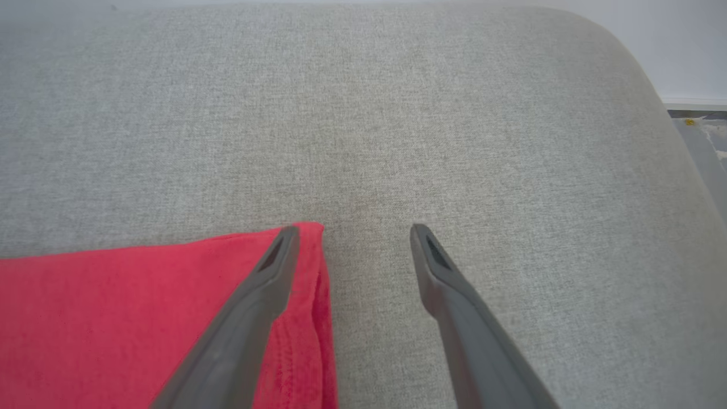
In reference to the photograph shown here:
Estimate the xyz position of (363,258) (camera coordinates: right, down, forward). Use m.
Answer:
(0.000, 0.016, 0.133)

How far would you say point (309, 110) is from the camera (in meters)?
0.159

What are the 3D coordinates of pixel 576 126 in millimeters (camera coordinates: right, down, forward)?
(139, -65, 179)

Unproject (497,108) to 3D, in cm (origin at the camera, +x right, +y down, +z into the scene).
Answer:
(8.5, -7.4, 17.5)

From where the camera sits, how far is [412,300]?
5.07 inches

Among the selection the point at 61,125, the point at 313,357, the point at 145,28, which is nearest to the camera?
the point at 313,357

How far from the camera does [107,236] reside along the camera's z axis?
12.4 centimetres

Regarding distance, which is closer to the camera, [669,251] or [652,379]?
[652,379]

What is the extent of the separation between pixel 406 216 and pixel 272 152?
0.077 metres

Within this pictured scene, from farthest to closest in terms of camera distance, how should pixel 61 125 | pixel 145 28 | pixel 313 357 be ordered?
1. pixel 145 28
2. pixel 61 125
3. pixel 313 357

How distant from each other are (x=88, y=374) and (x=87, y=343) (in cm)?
1.2

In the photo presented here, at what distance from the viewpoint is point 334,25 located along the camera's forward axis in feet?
0.625

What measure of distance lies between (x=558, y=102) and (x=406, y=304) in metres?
0.173

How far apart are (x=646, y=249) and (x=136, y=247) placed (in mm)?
271

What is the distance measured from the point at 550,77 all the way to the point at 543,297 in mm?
157

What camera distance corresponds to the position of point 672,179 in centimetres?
18.0

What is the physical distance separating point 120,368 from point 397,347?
0.116 m

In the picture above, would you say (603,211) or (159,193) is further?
(603,211)

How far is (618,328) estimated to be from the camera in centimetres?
13.8

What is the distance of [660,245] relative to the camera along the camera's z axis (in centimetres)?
15.9

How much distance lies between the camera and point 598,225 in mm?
156

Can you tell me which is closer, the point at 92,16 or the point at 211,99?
the point at 211,99

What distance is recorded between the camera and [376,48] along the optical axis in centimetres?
18.4
